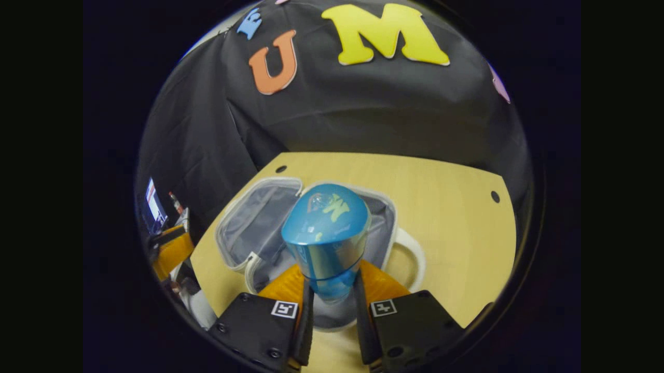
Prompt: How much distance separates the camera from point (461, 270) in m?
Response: Roughly 0.23 m

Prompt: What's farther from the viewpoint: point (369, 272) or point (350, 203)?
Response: Point (369, 272)

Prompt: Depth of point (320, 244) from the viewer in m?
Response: Roughly 0.07 m

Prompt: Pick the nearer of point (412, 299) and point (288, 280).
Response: Point (412, 299)

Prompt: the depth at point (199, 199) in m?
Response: Roughly 0.80 m

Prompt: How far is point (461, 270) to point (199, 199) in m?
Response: Roughly 1.19 m

